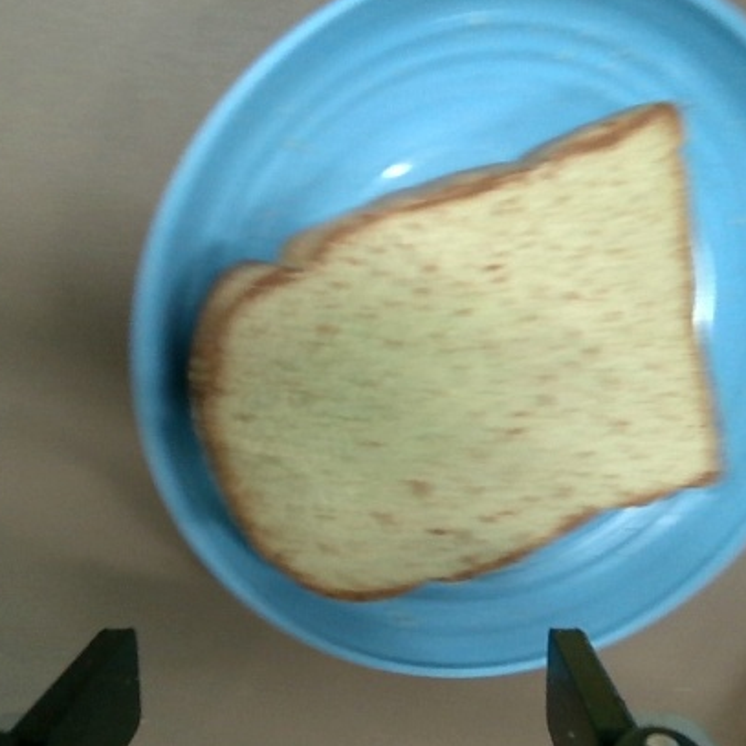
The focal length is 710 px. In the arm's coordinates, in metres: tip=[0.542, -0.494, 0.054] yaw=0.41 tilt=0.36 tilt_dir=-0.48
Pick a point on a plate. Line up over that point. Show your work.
Plate: pixel (226, 186)
Going straight down, the gripper lands at: (322, 560)
Error right in the picture ≈ -0.017 m
Error up in the picture ≈ 0.100 m
Picture right, in the arm's axes = (cos(yaw), sin(yaw)) = (cos(0.41), sin(0.41)) = (0.917, 0.399)
Picture up, in the arm's axes = (-sin(yaw), cos(yaw)) = (-0.399, 0.917)
Move = error right × picture right + error up × picture up = -0.017 × (0.917, 0.399) + 0.100 × (-0.399, 0.917) = (-0.055, 0.085) m
Goal = tip + move = (0.542, -0.494) + (-0.055, 0.085) = (0.487, -0.409) m
Distance to move = √((-0.055)² + 0.085²) = 0.101 m
Lined up already (within 0.02 m)? 0.101 ≥ 0.02, so no
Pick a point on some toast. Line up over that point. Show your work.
Toast: pixel (475, 358)
Going straight down, the gripper lands at: (322, 560)
Error right in the picture ≈ 0.042 m
Error up in the picture ≈ 0.056 m
Picture right, in the arm's axes = (cos(yaw), sin(yaw)) = (cos(0.41), sin(0.41)) = (0.917, 0.399)
Picture up, in the arm's axes = (-sin(yaw), cos(yaw)) = (-0.399, 0.917)
Move = error right × picture right + error up × picture up = 0.042 × (0.917, 0.399) + 0.056 × (-0.399, 0.917) = (0.016, 0.068) m
Goal = tip + move = (0.542, -0.494) + (0.016, 0.068) = (0.558, -0.426) m
Distance to move = √(0.016² + 0.068²) = 0.070 m
Lined up already (within 0.02 m)? 0.070 ≥ 0.02, so no
